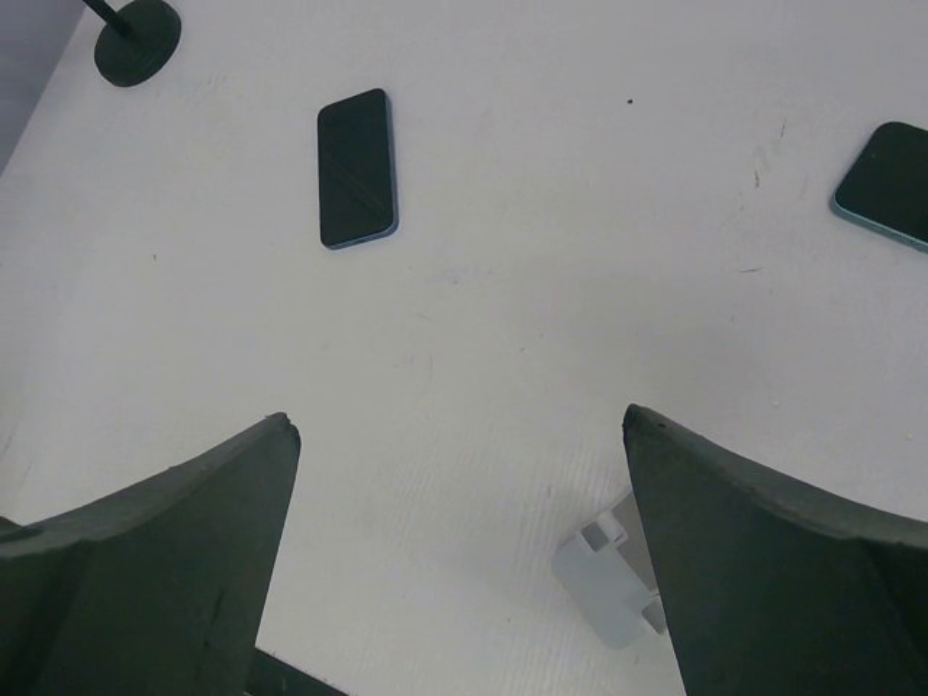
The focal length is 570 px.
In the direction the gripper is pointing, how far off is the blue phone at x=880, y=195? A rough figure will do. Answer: 22 centimetres
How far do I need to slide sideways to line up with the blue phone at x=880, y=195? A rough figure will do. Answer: right 26 centimetres
